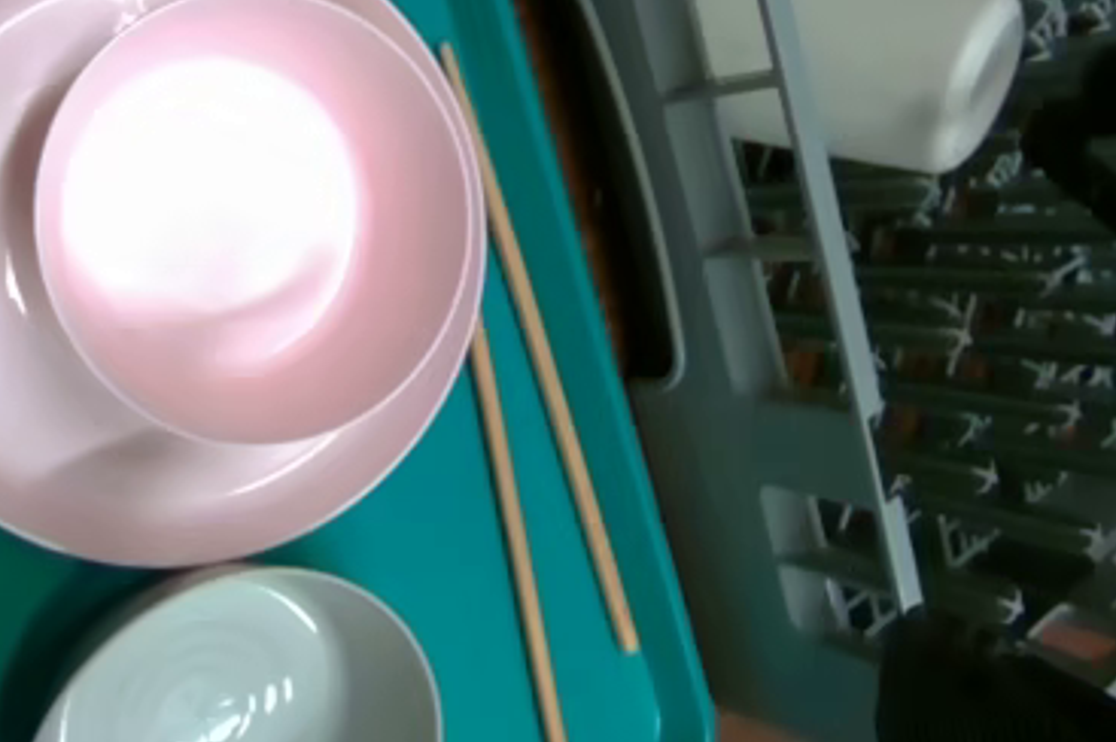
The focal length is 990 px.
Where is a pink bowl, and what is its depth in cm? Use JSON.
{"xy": [259, 232], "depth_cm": 30.0}
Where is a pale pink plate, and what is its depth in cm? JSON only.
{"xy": [117, 491], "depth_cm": 28.1}
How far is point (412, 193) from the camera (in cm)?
29.9
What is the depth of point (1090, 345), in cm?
40.6
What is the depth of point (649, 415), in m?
0.380
